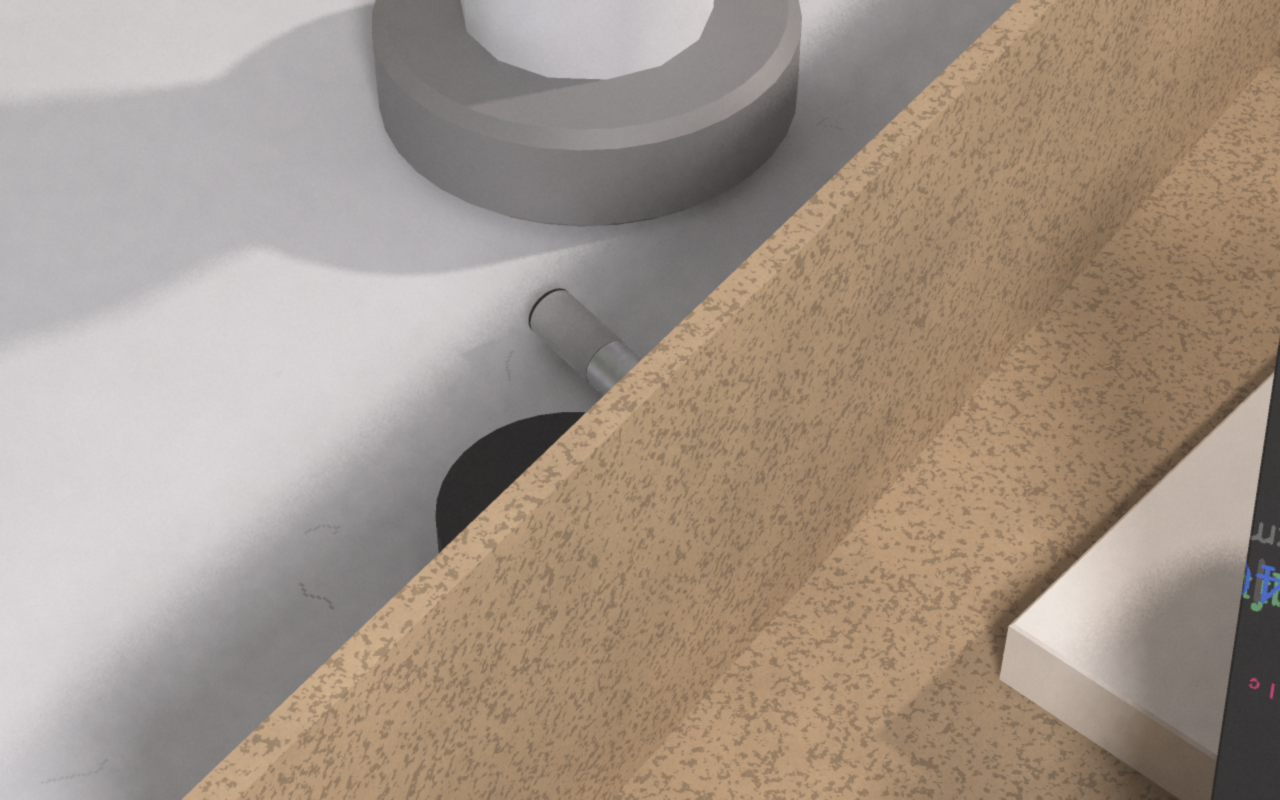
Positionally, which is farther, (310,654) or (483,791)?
(310,654)

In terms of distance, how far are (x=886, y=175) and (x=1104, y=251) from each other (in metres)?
0.17

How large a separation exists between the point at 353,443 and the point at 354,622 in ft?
0.20

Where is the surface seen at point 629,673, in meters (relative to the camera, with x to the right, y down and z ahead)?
(-0.002, 0.058, 0.503)

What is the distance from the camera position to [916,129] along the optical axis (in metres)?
0.51

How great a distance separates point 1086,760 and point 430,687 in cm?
17.8

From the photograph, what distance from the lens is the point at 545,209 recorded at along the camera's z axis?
660 millimetres

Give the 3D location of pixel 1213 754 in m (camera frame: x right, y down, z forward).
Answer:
(0.124, 0.077, 0.510)

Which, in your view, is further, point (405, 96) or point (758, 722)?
point (405, 96)

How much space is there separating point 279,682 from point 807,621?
0.13 m

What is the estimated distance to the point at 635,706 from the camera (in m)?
0.51

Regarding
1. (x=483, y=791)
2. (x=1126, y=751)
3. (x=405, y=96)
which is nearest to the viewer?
(x=483, y=791)

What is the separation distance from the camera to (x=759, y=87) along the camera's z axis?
66.1 centimetres

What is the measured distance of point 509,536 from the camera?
42.7 centimetres

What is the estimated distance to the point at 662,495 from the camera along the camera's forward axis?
47.7 centimetres

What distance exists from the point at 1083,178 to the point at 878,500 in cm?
10.4

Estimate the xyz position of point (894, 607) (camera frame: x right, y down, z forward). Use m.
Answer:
(0.061, 0.050, 0.566)

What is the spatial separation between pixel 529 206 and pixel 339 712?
0.28 meters

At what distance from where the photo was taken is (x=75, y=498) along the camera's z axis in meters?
0.59

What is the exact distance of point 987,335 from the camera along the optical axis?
606 mm

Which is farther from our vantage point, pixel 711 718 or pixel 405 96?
pixel 405 96

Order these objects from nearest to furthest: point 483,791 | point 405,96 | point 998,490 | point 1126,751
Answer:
point 483,791 → point 1126,751 → point 998,490 → point 405,96

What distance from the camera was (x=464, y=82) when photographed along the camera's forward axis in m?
0.66
